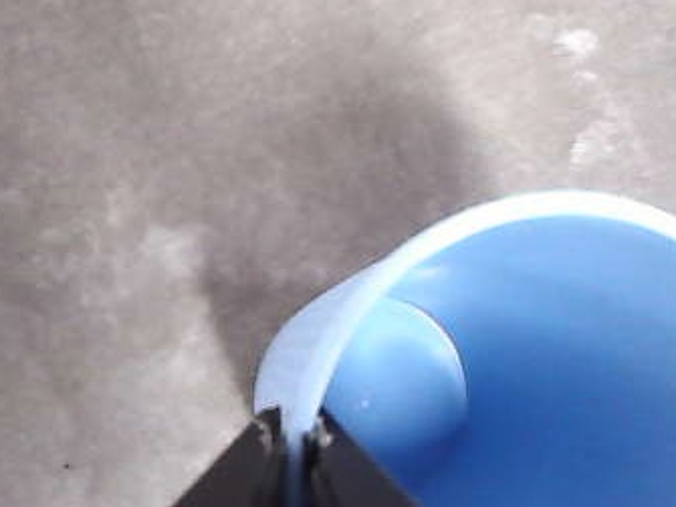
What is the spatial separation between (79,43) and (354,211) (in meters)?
0.084

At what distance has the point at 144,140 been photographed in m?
0.237

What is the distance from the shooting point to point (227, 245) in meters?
0.237

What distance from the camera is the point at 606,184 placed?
258 mm

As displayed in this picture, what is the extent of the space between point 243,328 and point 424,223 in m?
0.056

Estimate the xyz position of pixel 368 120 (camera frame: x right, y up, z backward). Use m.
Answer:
(0.008, 0.036, -0.248)

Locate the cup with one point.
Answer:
[580, 413]

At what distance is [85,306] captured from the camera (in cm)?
22.9

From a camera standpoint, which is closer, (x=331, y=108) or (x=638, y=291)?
(x=638, y=291)

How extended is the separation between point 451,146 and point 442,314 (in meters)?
0.053

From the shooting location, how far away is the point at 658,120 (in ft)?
0.864

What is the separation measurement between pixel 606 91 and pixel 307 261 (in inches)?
3.86

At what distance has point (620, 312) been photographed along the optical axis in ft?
0.533

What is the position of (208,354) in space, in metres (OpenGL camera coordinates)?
(-0.033, -0.026, -0.233)

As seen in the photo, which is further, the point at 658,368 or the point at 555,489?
the point at 555,489

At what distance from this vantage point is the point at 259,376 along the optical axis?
0.725 feet

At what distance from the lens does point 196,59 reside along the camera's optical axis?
242 millimetres

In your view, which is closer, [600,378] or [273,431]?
[273,431]
